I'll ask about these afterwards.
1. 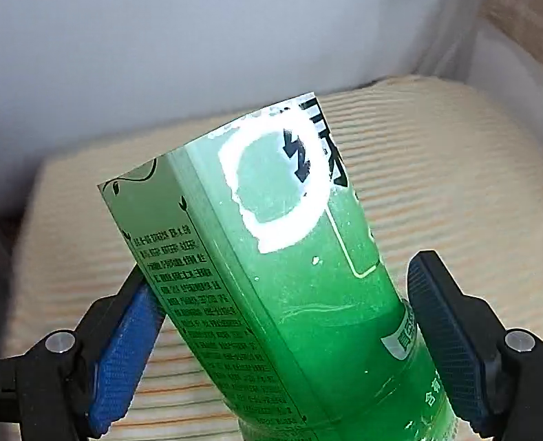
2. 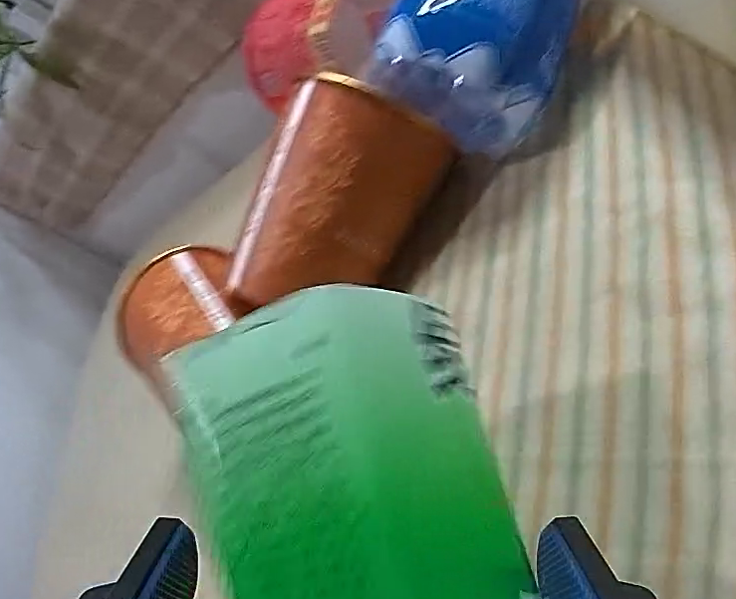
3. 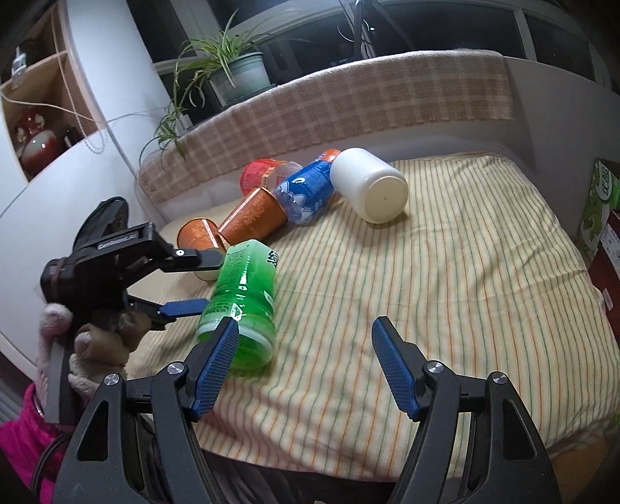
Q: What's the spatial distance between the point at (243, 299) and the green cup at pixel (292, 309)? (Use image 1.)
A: Best guess: 0.4 inches.
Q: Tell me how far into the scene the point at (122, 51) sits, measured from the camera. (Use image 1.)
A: It's 14.0 inches away.
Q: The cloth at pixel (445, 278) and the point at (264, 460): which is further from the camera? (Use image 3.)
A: Farther: the cloth at pixel (445, 278)
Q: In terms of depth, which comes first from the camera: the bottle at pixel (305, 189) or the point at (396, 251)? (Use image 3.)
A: That's the point at (396, 251).
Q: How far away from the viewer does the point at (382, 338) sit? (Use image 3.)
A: Close to 3.9 inches.
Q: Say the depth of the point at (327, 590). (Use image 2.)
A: Estimated at 3.5 inches.
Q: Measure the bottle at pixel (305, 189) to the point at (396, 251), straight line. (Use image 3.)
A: ~5.6 inches
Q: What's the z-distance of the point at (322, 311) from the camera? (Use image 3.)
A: 8.5 inches from the camera.
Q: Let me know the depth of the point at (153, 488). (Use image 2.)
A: Looks like 12.7 inches.
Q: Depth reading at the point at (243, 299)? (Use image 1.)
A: It's 3.5 inches away.
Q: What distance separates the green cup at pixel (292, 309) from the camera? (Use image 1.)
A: Somewhere near 3.6 inches.
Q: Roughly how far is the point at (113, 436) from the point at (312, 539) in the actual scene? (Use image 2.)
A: They're about 14.6 inches apart.
